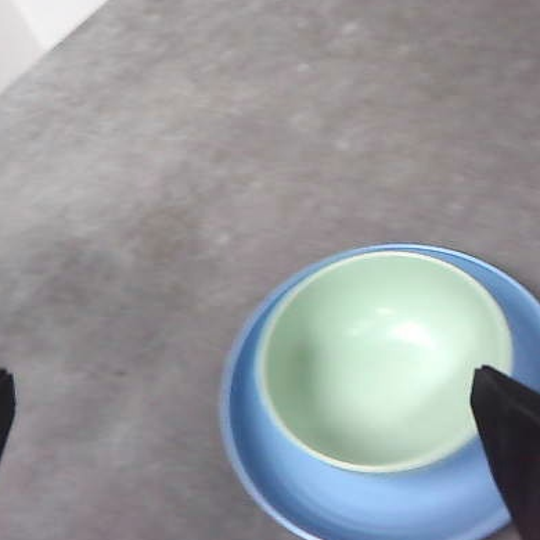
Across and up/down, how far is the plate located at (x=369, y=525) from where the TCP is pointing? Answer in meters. 0.068 m right, 0.195 m down
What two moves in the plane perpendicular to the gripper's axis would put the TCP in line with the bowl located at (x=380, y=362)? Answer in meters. 0.087 m right, 0.146 m down
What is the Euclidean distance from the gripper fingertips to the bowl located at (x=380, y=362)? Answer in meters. About 0.293 m
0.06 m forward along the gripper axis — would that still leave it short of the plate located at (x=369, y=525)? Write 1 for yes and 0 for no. 1
